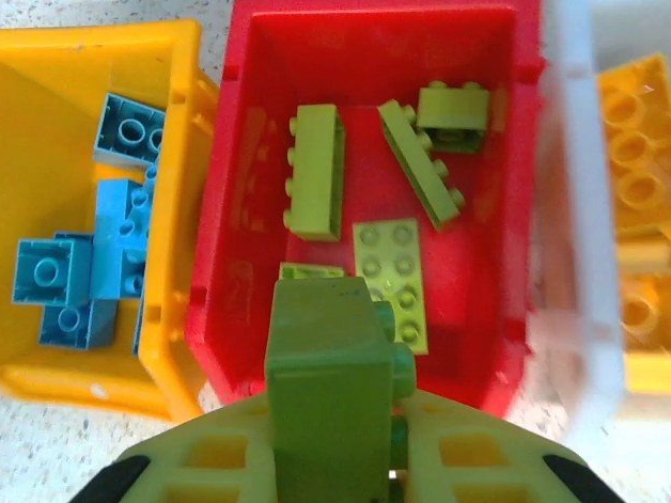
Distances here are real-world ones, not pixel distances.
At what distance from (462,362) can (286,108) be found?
151 mm

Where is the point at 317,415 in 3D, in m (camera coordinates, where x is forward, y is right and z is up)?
(0.063, -0.003, -0.025)

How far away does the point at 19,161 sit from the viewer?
0.212 meters

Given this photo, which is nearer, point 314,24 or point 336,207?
point 314,24

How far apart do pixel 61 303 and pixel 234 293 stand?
0.093 meters

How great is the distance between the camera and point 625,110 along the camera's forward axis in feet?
0.516

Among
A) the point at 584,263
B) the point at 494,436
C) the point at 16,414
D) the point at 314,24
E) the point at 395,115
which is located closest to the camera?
the point at 494,436

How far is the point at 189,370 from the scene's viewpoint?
0.579 ft

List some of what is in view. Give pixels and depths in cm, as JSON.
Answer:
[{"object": "red bin", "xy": [368, 37], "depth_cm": 17.3}, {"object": "yellow bin", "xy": [166, 358], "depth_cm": 16.1}, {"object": "green lego", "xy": [325, 368], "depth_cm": 6.1}, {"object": "white bin", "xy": [572, 207], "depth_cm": 13.9}]

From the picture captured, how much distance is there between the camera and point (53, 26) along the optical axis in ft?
0.943

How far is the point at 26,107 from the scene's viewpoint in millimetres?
213

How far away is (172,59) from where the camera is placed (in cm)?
17.3

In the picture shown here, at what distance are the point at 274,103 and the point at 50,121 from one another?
0.426ft

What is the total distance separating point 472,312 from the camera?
187 millimetres

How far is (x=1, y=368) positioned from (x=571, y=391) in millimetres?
260

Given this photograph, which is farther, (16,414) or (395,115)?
(16,414)

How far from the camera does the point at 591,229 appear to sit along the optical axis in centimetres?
13.5

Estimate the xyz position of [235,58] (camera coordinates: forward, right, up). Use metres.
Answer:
(0.167, -0.040, 0.077)
